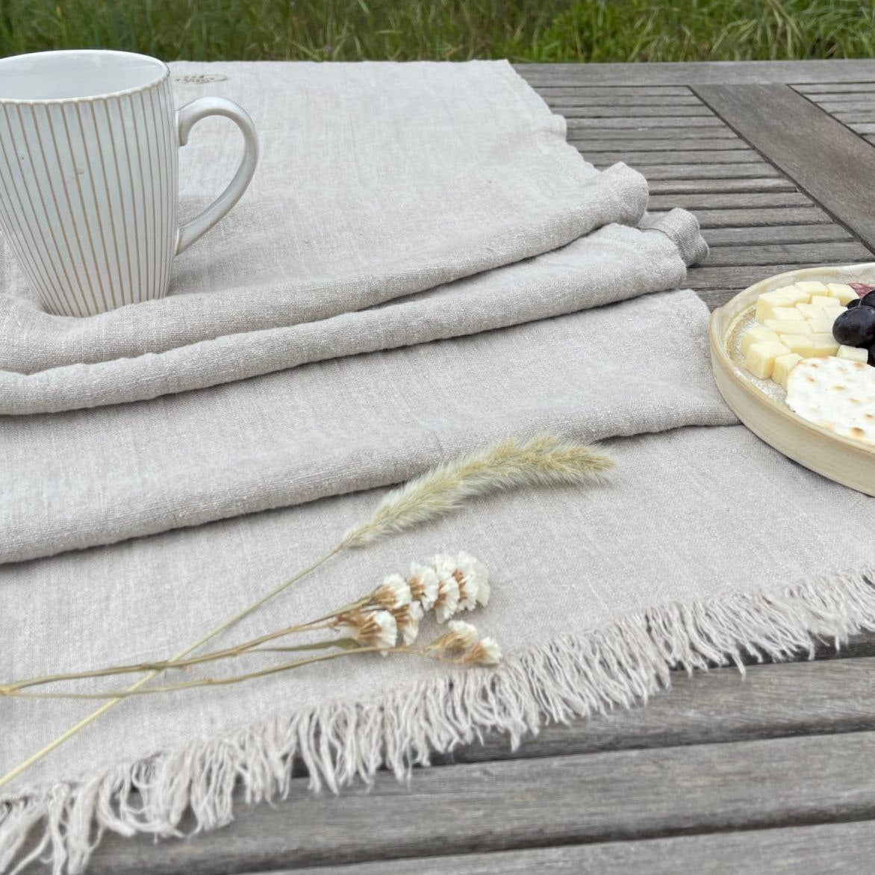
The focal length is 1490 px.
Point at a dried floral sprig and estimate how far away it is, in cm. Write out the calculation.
Pixel: (436, 649)
Endpoints: (16, 695), (495, 642)
Size in pixels = sqrt((495 - 16)^2 + (695 - 642)^2) = 482 px
True size ≈ 16.6 cm
Distance = focal length * true size / size in pixels = 1490 * 16.6 / 482 = 51.3 cm
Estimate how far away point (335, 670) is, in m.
0.52
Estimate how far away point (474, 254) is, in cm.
73.2
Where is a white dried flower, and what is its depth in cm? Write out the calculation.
Pixel: (371, 627)
Endpoints: (337, 617), (397, 636)
Size in pixels = sqrt((397 - 337)^2 + (636 - 617)^2) = 63 px
True size ≈ 2.2 cm
Distance = focal length * true size / size in pixels = 1490 * 2.2 / 63 = 52.0 cm
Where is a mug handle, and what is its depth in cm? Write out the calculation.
Pixel: (240, 176)
Endpoints: (187, 248), (224, 99)
Size in pixels = sqrt((224 - 187)^2 + (248 - 99)^2) = 154 px
True size ≈ 7.3 cm
Distance = focal length * true size / size in pixels = 1490 * 7.3 / 154 = 70.6 cm
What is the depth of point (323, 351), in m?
0.67
